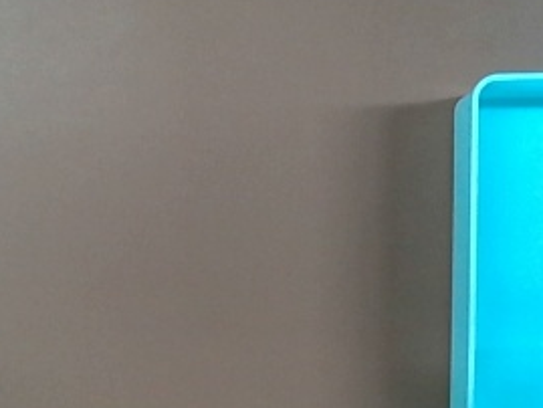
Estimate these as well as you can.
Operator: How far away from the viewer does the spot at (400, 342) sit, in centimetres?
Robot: about 59.1 centimetres
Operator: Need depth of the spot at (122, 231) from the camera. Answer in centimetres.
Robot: about 58.9 centimetres
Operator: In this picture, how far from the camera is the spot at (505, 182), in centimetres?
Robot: about 57.3 centimetres
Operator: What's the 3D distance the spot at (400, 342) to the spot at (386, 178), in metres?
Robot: about 0.125 metres
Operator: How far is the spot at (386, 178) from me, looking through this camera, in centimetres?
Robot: about 57.9 centimetres
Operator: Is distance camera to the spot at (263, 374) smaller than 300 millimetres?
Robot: nope
